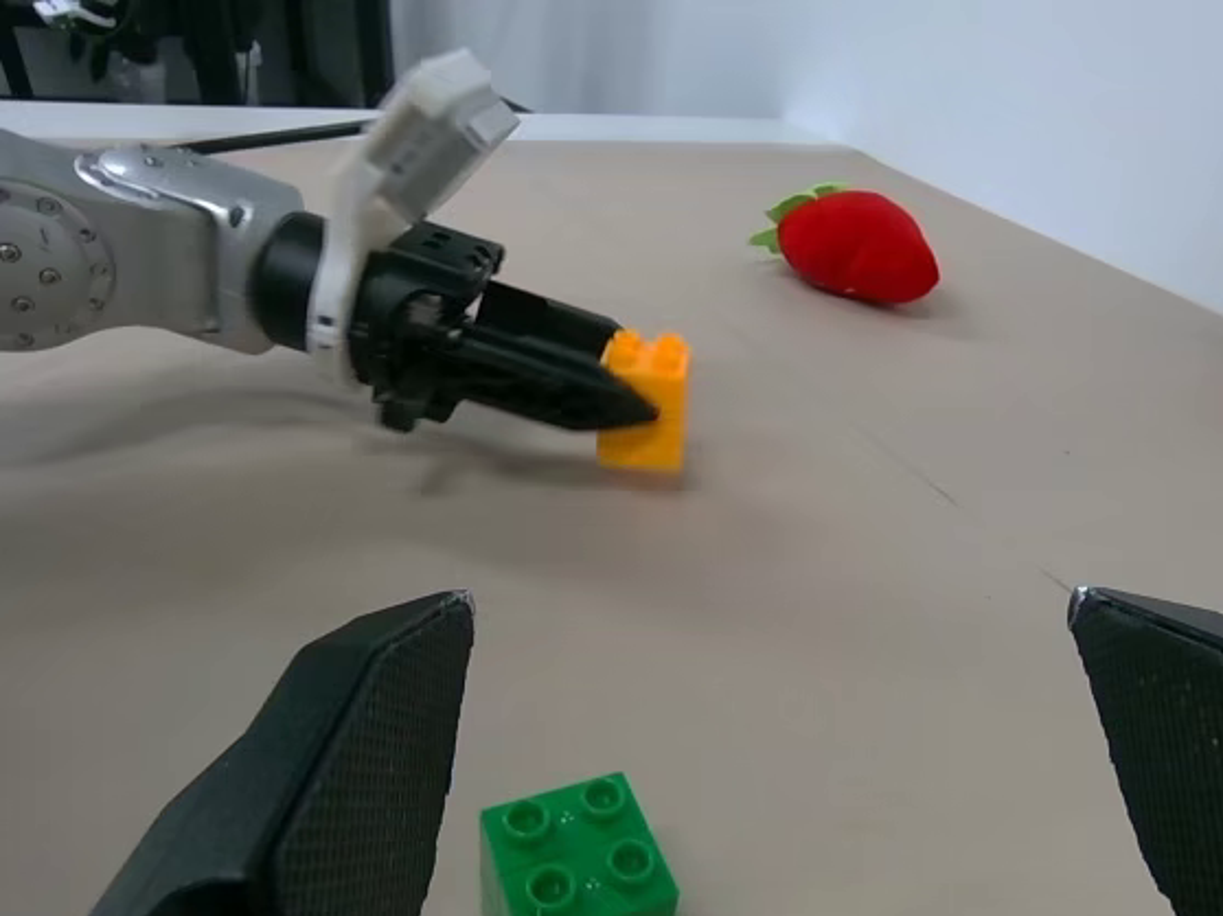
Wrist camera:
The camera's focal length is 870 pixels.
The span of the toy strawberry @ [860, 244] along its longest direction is 10.4 cm.
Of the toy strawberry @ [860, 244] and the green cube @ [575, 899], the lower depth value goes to the green cube.
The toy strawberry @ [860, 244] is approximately 6.4 cm in width.
